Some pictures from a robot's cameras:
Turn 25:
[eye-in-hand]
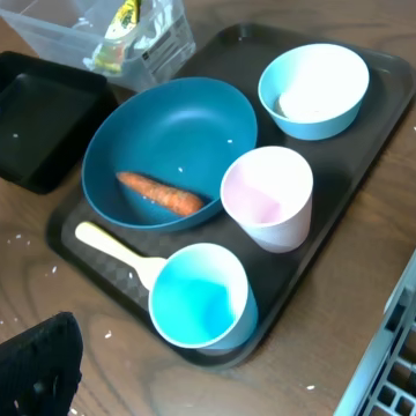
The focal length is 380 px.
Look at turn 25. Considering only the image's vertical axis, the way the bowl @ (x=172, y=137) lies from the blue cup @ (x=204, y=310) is up.
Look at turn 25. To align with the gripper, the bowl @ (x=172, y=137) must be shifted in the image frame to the right.
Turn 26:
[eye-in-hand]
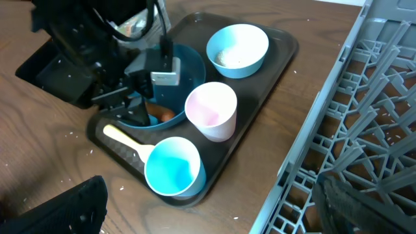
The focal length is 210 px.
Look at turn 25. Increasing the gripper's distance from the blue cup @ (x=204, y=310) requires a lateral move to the right.
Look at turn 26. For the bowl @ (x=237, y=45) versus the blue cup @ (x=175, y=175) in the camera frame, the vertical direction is up.
